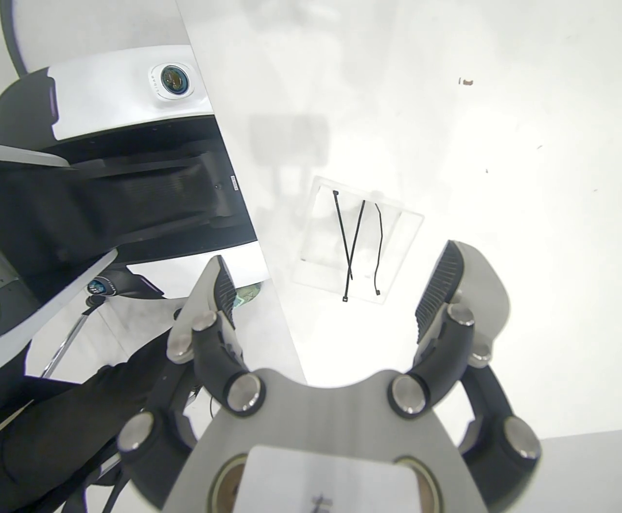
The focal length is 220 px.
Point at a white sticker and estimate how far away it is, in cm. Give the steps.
Position in the image: (279, 480)
Endpoints: (242, 479), (416, 479)
Size in the image = 416 - 242 = 174 px
True size ≈ 3.6 cm
Depth = focal length × true size / size in the image = 220 × 3.6 / 174 = 4.6 cm
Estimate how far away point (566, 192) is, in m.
0.209
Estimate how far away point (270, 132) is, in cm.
18.9
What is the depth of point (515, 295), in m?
0.251
